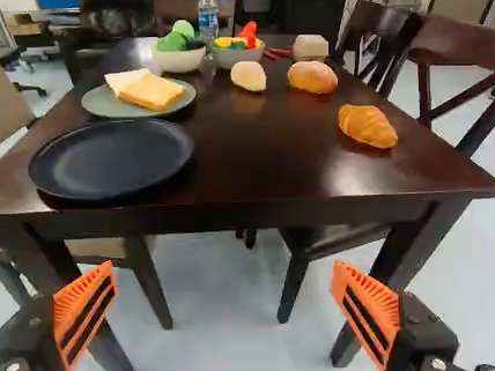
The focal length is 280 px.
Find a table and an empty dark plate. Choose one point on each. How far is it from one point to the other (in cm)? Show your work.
Table: at (305, 176), depth ~ 41.1 cm
Empty dark plate: at (110, 157), depth ~ 44.0 cm
Offset in the image plane ~ 30.5 cm
Depth offset = 44.0 - 41.1 = 2.9 cm
Total distance = sqrt(offset in the image plane**2 + depth offset**2) = sqrt(30.5**2 + 2.9**2) = 30.6 cm
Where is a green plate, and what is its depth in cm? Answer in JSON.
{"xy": [103, 101], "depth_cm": 60.3}
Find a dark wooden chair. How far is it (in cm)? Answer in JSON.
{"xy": [478, 45], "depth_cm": 64.4}
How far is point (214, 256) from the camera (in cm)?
113.8
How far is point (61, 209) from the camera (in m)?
0.350
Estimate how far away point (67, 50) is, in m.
2.267
